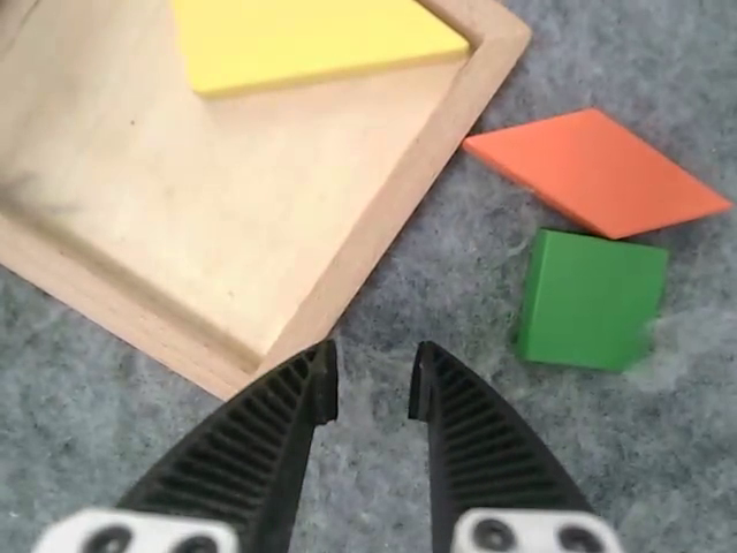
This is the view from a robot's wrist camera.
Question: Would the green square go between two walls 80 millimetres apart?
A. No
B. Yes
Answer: B.

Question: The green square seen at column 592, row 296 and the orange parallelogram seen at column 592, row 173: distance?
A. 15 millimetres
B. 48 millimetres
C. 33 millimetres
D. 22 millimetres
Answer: C.

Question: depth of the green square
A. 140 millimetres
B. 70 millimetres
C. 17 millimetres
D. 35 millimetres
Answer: A.

